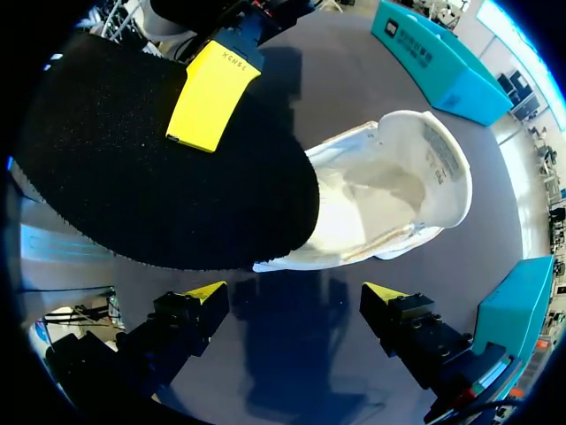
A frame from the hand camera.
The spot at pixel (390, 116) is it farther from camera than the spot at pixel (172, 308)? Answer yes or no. Yes
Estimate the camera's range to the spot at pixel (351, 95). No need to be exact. 10 in
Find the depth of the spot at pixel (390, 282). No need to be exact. 8 in
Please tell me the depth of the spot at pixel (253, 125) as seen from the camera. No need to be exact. 3 in
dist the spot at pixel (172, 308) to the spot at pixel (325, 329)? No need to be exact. 7 in
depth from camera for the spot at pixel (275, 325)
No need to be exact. 8 in
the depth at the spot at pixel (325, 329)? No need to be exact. 8 in
